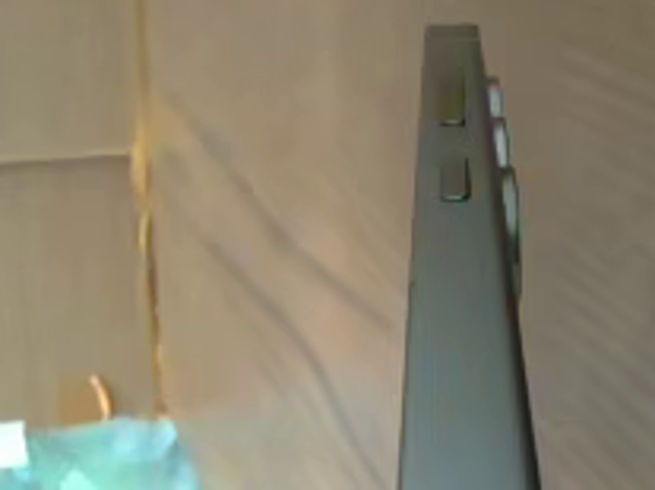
Operator: In the actual world, the surface at (134, 102) is how far from the surface at (36, 418)? In mm, please. Tell me briefly.
Robot: 257 mm or so.
Operator: is the surface at (36, 418) nearer to camera compared to the surface at (273, 7)
Write 1 for yes and 0 for no.
Robot: 0
Operator: Now find how far the surface at (273, 7) is from the surface at (615, 232). In mm, please. Tell me briefly.
Robot: Close to 245 mm.
